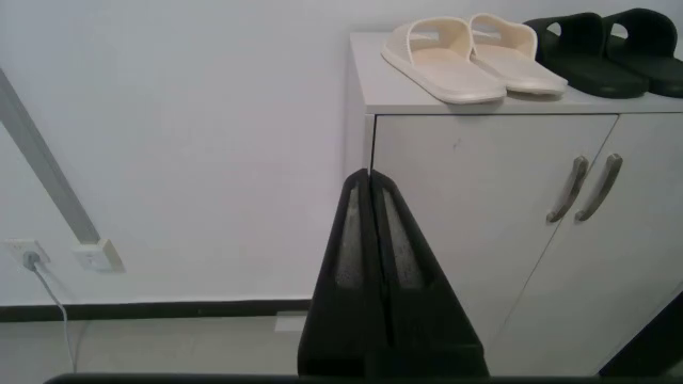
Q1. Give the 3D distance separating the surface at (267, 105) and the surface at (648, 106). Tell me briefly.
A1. ~436 millimetres

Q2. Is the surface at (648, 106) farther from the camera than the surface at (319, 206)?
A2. no

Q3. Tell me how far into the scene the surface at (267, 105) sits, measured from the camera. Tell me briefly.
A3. 518 millimetres, roughly.

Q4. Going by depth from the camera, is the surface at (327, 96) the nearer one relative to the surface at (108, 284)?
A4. yes

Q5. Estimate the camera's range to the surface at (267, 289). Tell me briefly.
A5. Estimated at 770 millimetres.

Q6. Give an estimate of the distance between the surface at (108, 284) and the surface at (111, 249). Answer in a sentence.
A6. My estimate is 119 millimetres.

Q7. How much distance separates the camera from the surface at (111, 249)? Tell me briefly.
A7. Roughly 667 millimetres.

